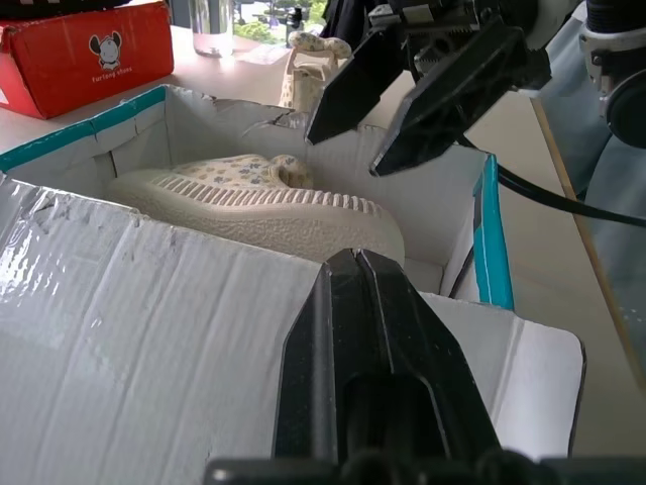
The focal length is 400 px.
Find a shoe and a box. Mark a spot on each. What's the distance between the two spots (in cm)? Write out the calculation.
Shoe: pixel (249, 199), depth: about 19.5 cm
Box: pixel (66, 63), depth: about 39.3 cm
Difference across the image: about 27.1 cm
Depth difference = 39.3 - 19.5 = 19.8 cm
Straight-line distance = sqrt(difference across the image^2 + depth difference^2) = sqrt(27.1^2 + 19.8^2) = 33.6 cm
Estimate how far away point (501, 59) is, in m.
0.14
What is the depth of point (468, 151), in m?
0.22
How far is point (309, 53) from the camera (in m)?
0.42
